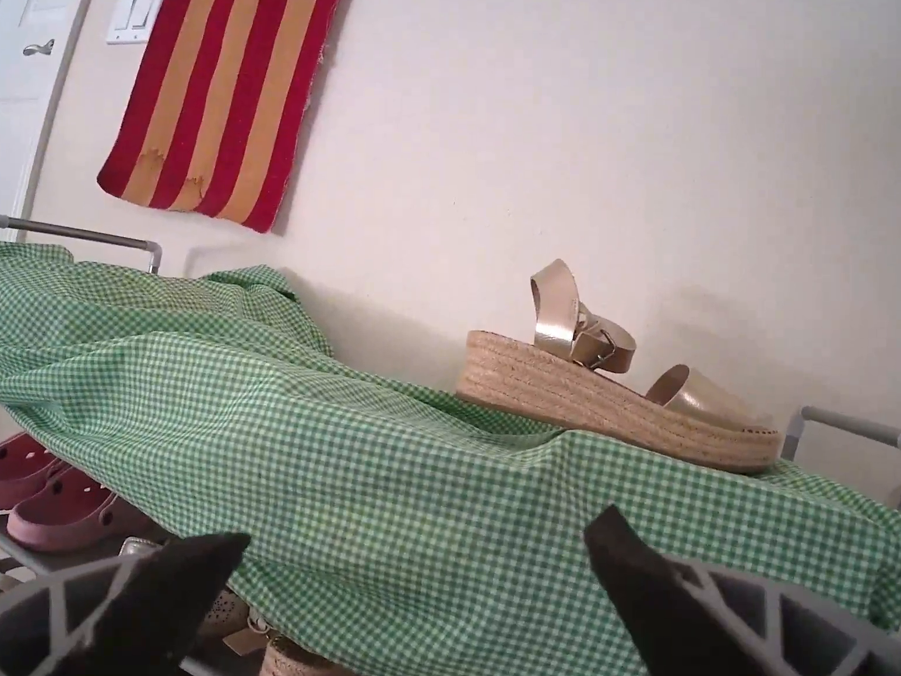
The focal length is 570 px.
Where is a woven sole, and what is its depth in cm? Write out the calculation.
Pixel: (516, 377)
Edge pixels: (465, 363), (780, 449)
Size in pixels = √((780 − 465)² + (449 − 363)²) = 327 px
True size ≈ 24.6 cm
Depth = focal length × true size ÷ size in pixels = 570 × 24.6 ÷ 327 = 42.9 cm
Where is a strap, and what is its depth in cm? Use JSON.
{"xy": [568, 329], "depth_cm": 40.0}
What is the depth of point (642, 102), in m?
0.61
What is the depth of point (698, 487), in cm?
30.9
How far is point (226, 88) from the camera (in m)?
0.82
